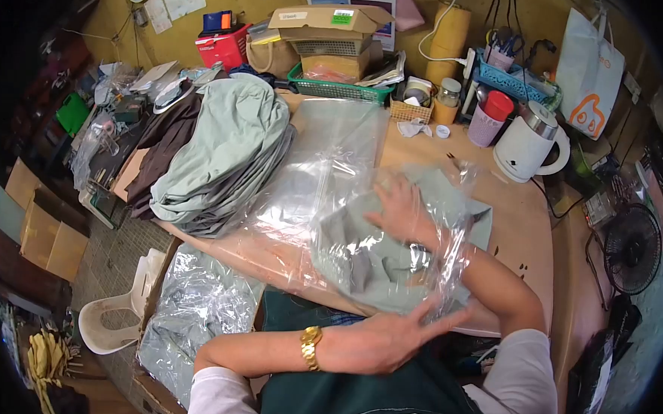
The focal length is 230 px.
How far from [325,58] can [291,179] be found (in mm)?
398

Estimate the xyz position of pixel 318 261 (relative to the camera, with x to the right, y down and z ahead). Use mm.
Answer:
(-18, 78, 325)

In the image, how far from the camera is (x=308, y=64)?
0.63 meters

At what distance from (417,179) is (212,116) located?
509 mm

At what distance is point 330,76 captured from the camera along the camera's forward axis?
24.05 inches

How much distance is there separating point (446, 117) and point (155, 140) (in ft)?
2.93

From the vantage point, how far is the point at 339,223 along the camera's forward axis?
0.39 meters

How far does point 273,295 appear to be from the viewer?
20.37 inches

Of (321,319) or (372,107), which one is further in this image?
(372,107)

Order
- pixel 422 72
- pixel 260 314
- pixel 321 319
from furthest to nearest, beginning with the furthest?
pixel 422 72, pixel 260 314, pixel 321 319

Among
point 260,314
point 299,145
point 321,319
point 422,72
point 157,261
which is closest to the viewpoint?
point 321,319

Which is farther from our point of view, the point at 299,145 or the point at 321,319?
the point at 299,145

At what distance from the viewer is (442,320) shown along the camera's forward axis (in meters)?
0.22

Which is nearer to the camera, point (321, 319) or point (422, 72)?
point (321, 319)

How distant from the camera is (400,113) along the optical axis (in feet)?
2.01

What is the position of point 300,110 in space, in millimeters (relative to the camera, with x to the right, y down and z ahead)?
(-97, -299, 666)

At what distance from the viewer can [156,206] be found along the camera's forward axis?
437 millimetres

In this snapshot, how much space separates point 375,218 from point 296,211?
0.540 feet

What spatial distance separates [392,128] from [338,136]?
15.9cm

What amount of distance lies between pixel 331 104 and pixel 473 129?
43.2 cm

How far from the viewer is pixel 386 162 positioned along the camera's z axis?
0.55m

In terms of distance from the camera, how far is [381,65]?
68.9 centimetres

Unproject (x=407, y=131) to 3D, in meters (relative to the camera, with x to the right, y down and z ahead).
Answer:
(0.209, -0.213, 0.596)
